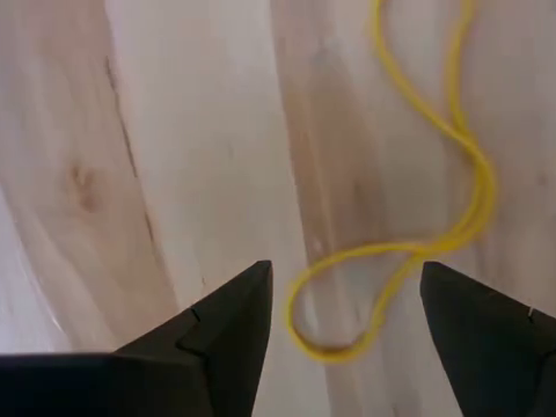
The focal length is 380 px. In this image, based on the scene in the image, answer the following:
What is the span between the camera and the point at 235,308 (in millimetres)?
75

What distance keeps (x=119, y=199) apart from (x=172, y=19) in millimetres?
59

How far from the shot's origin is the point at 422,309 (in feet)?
0.45

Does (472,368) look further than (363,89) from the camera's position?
No

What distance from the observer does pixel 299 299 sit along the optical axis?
0.441ft

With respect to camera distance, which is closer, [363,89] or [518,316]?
[518,316]

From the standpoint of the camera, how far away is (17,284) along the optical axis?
134 mm

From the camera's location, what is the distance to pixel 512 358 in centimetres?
6.2

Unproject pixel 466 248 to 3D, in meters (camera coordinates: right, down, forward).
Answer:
(0.069, 0.015, 0.131)

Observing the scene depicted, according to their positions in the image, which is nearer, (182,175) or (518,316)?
(518,316)

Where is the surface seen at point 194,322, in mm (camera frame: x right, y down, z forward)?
(-15, 21, 70)

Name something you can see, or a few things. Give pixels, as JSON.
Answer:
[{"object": "yellow band", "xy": [451, 240]}]

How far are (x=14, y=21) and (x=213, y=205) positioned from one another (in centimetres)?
7.9

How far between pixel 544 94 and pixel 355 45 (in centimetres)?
6.8

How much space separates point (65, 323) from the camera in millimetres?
137

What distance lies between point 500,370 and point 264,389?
9.8cm

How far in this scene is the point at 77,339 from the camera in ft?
0.45

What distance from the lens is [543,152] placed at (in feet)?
0.41
